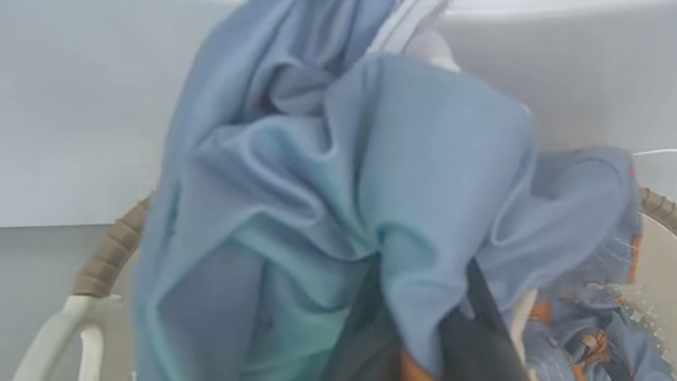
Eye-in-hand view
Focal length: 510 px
(1) Tell me whether the spot at pixel (62, 35) is closer to the camera than the spot at pixel (8, 97). (yes/no)
Solution: Yes.
(2) Is the spot at pixel (616, 358) more in the foreground than the spot at pixel (620, 44)? (yes/no)
Solution: No.
(3) Determine the additional camera distance of the spot at pixel (672, 290) over the spot at pixel (465, 14).
Solution: 90 mm.
(4) Range to the spot at pixel (59, 74)?
Solution: 182 mm.
(5) Tell me how far it is between the spot at pixel (59, 74) and the spot at pixel (8, 97).
Solution: 25 mm.
(6) How far is the spot at pixel (616, 358) to the spot at pixel (465, 14)?
Solution: 219 mm.
